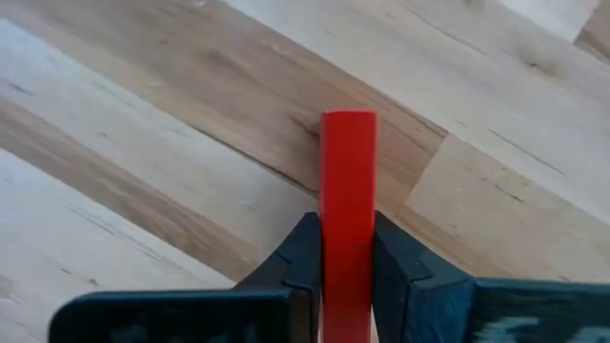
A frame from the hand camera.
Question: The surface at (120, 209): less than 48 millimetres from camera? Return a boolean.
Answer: False

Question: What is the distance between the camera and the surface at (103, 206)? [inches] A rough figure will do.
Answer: Roughly 5 inches.

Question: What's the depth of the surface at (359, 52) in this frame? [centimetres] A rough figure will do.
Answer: Roughly 10 centimetres.

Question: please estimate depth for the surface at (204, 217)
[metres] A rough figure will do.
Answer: Roughly 0.12 metres.

